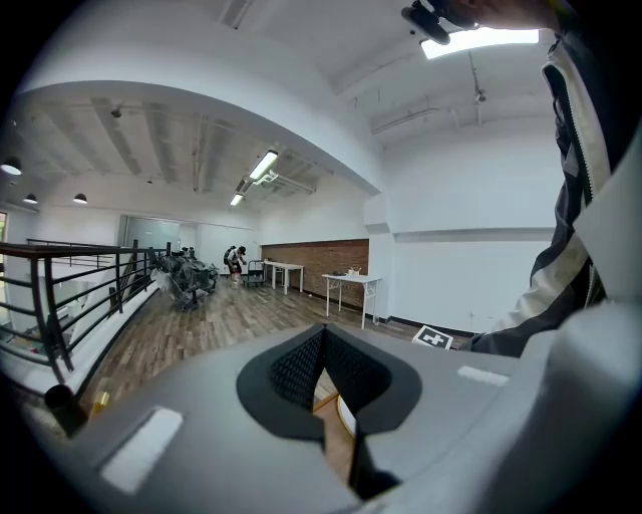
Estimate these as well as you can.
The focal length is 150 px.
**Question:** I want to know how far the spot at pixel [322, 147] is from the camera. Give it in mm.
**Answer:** The estimated depth of the spot at pixel [322, 147] from the camera is 1356 millimeters.

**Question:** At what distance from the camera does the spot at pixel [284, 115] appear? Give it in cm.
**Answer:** In this image, the depth of the spot at pixel [284, 115] is roughly 105.2 centimeters.

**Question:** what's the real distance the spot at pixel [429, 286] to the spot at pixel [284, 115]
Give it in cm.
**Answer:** The spot at pixel [284, 115] lies at a distance from the spot at pixel [429, 286] of about 274.1 centimeters.

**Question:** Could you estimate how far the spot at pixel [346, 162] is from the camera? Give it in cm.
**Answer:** Along the camera's viewing axis, the spot at pixel [346, 162] is 162.2 centimeters out.

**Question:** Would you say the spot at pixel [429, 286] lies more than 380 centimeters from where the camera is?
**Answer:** No.

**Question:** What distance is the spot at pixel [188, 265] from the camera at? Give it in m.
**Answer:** The z-distance from the camera to the spot at pixel [188, 265] is 2.707 meters.

